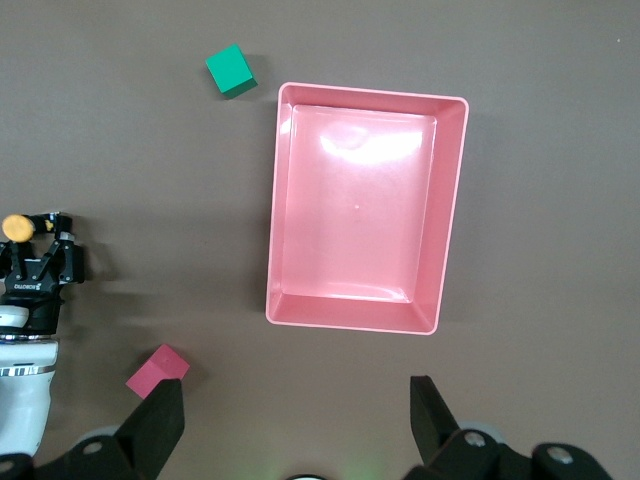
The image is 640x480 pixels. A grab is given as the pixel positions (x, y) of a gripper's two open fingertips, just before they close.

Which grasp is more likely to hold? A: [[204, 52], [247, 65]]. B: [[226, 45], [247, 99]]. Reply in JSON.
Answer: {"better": "B", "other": "finger_hits_object"}

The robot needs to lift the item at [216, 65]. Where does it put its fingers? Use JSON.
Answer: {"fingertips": [[213, 85], [256, 62]]}

